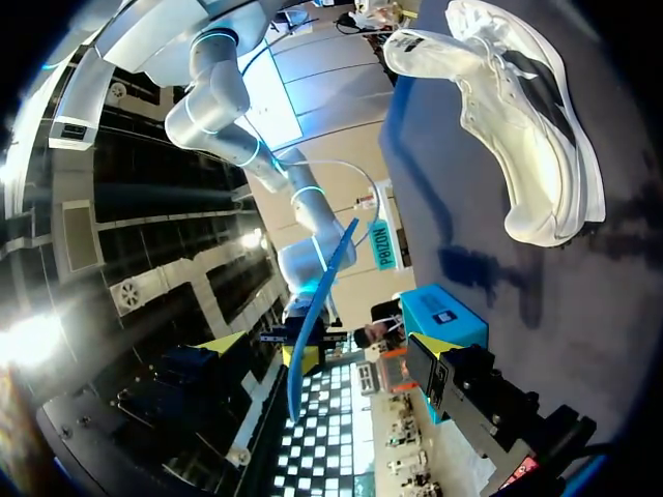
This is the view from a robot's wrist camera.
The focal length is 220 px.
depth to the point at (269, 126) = 1.66 metres
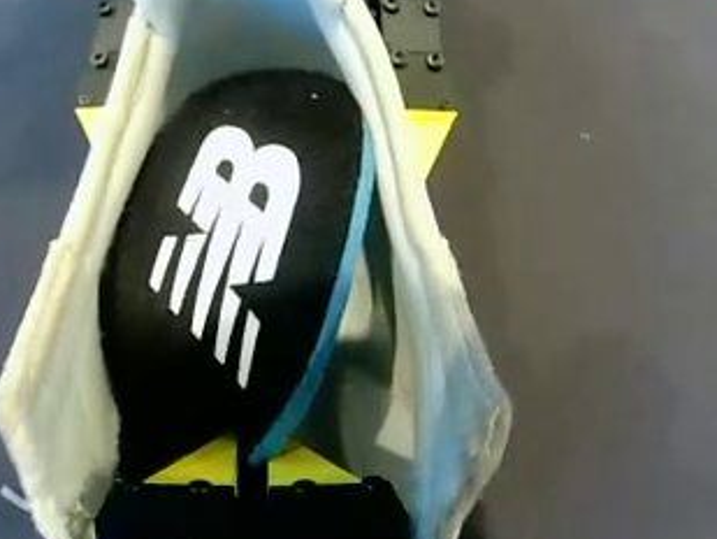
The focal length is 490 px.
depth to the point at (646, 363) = 0.19 metres
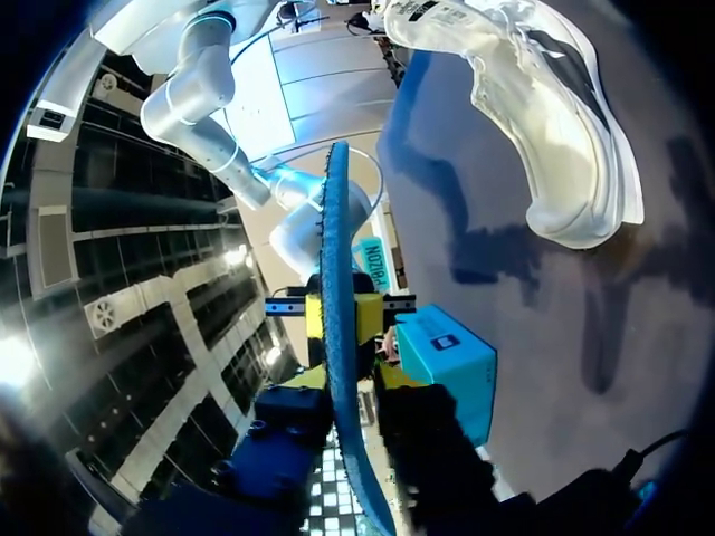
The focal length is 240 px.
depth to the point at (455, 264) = 0.51 metres
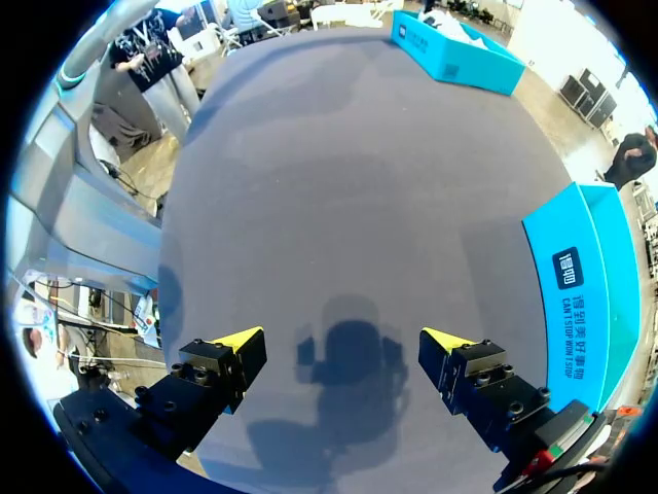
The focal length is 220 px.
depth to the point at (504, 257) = 0.26 metres
